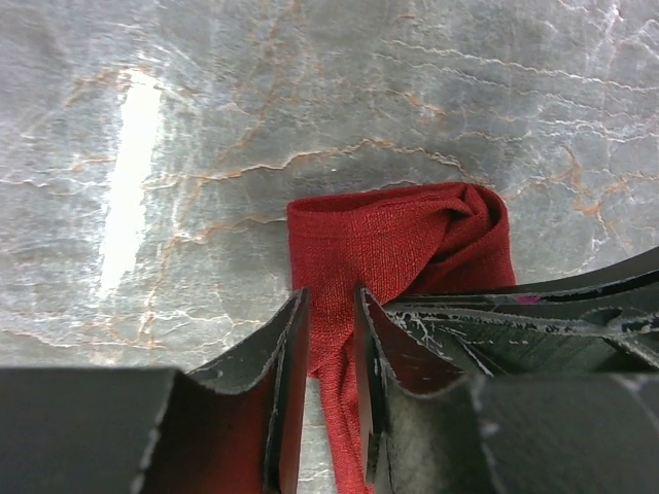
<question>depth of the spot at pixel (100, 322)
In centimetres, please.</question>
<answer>15.3 cm.</answer>
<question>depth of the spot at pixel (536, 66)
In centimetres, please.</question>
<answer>16.0 cm.</answer>
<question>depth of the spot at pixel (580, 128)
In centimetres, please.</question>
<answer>17.5 cm.</answer>
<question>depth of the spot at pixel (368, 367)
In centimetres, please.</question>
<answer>9.4 cm.</answer>
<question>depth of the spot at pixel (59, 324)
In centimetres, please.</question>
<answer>14.9 cm.</answer>
